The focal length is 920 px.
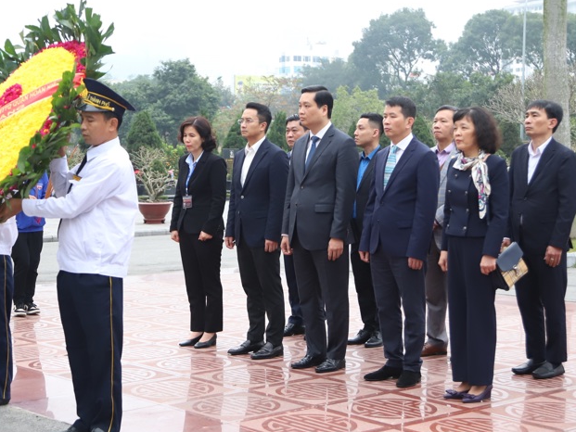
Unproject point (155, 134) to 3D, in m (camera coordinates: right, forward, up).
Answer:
(-4.37, 30.04, 2.67)

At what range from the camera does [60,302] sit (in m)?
4.86

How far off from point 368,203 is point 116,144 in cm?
215

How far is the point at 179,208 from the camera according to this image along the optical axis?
24.9ft

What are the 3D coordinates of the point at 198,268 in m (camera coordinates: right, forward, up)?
(-0.73, 7.53, -0.43)

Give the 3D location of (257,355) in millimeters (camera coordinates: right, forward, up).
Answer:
(-233, 6965, -1060)

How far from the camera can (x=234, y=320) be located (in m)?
8.76

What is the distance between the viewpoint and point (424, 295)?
624 cm

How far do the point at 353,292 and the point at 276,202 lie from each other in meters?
3.74

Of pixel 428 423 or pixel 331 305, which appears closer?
pixel 428 423

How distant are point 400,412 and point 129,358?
243cm

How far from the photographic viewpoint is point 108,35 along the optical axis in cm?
482

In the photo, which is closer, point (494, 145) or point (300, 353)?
point (494, 145)

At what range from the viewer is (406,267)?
240 inches

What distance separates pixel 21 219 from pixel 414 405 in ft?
14.6

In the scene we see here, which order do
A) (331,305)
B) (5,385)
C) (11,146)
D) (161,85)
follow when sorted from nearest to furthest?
1. (11,146)
2. (5,385)
3. (331,305)
4. (161,85)

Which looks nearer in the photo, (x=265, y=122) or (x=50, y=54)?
(x=50, y=54)

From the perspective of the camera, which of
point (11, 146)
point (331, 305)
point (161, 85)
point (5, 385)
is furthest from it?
point (161, 85)

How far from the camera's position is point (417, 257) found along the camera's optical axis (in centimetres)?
596

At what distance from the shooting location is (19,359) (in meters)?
6.89

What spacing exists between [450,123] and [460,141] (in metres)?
1.11

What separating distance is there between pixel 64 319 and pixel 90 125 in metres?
1.03

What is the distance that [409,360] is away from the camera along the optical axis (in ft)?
20.0
